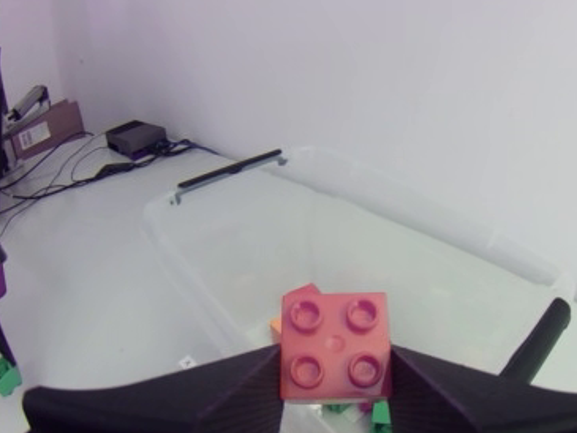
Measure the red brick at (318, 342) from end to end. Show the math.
True size ~ 3.0 cm
Opposite edges: (279, 344), (389, 341)
Size in the image = sqrt((389 - 279)**2 + (344 - 341)**2) = 110 px
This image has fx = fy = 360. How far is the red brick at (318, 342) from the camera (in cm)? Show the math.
Distance from the camera = focal length * true size / size in the image = 360 * 3.0 / 110 = 9.8 cm
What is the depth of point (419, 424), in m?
0.07
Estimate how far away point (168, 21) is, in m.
0.69
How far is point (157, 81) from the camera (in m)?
0.84
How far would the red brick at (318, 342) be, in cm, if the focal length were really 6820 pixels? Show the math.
Distance from the camera = focal length * true size / size in the image = 6820 * 3.0 / 110 = 186.0 cm
